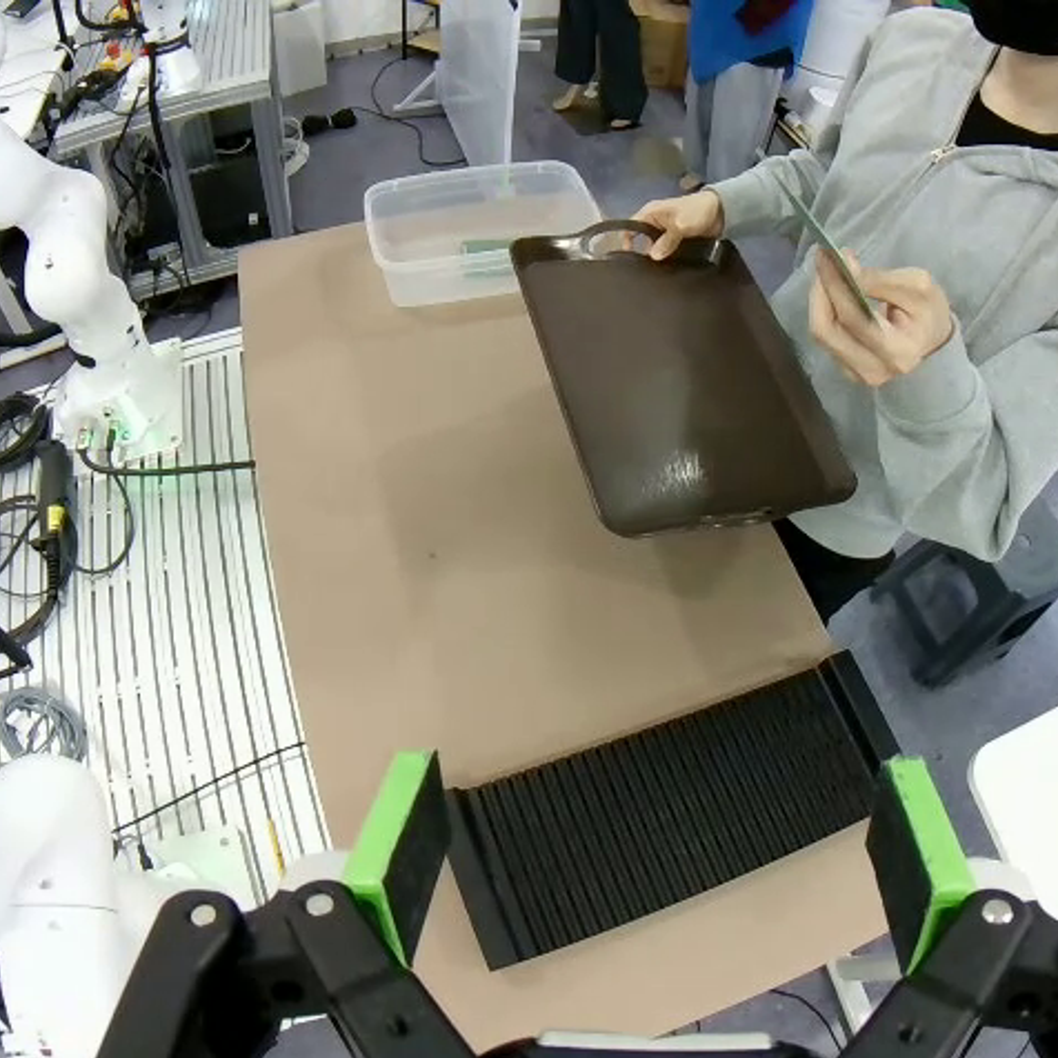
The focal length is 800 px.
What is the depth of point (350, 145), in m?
2.572
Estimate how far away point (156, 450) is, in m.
1.028
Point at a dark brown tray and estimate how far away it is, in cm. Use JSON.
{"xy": [699, 423], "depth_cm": 79.3}
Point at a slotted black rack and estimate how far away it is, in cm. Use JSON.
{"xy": [574, 845], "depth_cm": 73.9}
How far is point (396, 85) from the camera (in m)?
2.814
